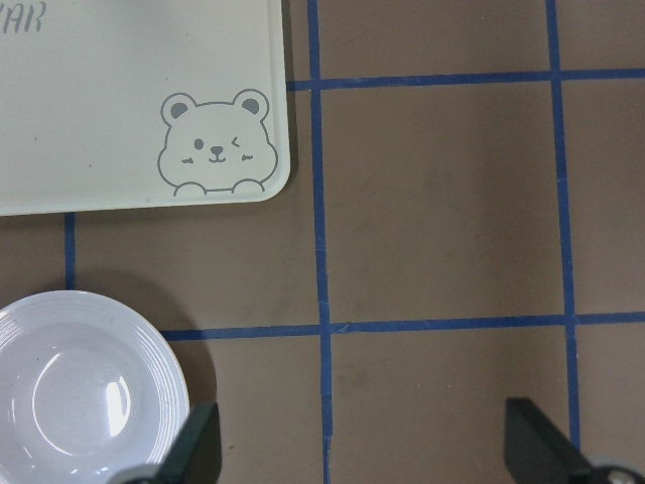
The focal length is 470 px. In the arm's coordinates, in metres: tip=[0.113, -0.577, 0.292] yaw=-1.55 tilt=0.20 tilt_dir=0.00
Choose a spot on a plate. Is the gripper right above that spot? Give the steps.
Plate: at (95, 395)
Where the gripper would land: (338, 329)
Gap right in the image ≈ -0.235 m
Gap up in the image ≈ -0.057 m
Image right, in the arm's axes = (cos(yaw), sin(yaw)) = (cos(-1.55), sin(-1.55)) = (0.021, -1.000)
Image up, in the arm's axes = (-sin(yaw), cos(yaw)) = (1.000, 0.021)
Move = gap right × image right + gap up × image up = -0.235 × (0.021, -1.000) + (-0.057) × (1.000, 0.021) = (-0.062, 0.234) m
Target = tip + move = (0.113, -0.577) + (-0.062, 0.234) = (0.051, -0.343) m
Distance to move = √((-0.062)² + 0.234²) = 0.242 m
Lined up (within 0.02 m)? 0.242 ≥ 0.02, so no
